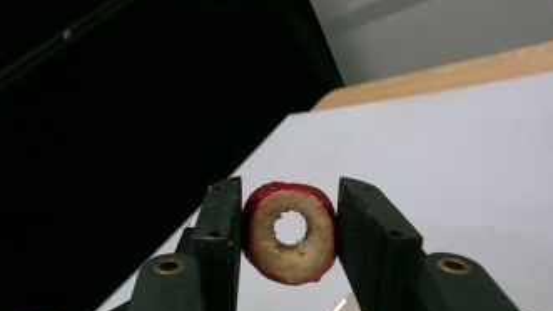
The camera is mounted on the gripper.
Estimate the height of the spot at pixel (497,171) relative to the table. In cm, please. 0.0 centimeters
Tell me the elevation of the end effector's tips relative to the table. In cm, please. 13.5 centimeters
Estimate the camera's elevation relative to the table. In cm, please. 19.0 centimeters
